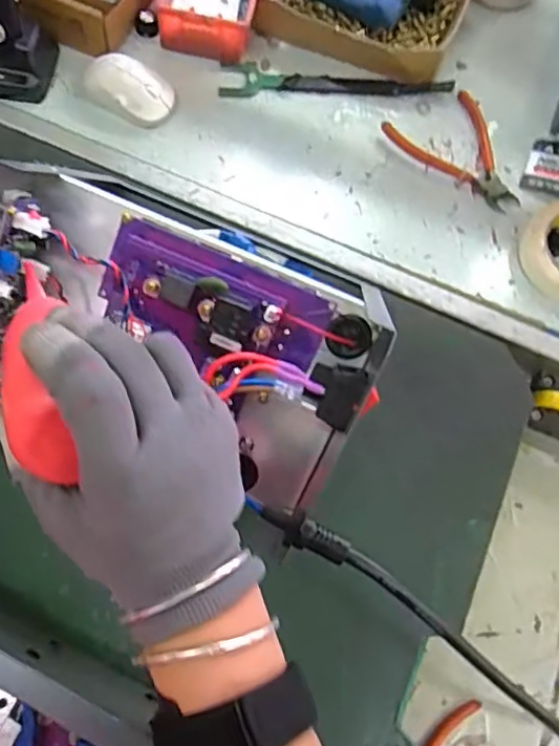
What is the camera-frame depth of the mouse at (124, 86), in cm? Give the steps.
Edge pixels: (89, 64), (172, 114)
Actual size across the view ≈ 9.9 cm
Size in the image = √((172 - 89)² + (114 - 64)²) = 97 px
Focal length ≈ 620 px
Distance = focal length × actual size / size in the image = 620 × 9.9 / 97 = 63.3 cm
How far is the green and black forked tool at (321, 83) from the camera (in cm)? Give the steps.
Edge pixels: (219, 86), (454, 86)
Actual size across the view ≈ 25.1 cm
Size in the image = 454 - 219 = 235 px
Distance = focal length × actual size / size in the image = 620 × 25.1 / 235 = 66.2 cm
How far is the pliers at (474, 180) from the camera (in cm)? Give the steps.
Edge pixels: (457, 91), (504, 204)
Actual size across the view ≈ 12.5 cm
Size in the image = √((504 - 457)² + (204 - 91)²) = 122 px
Distance = focal length × actual size / size in the image = 620 × 12.5 / 122 = 63.5 cm
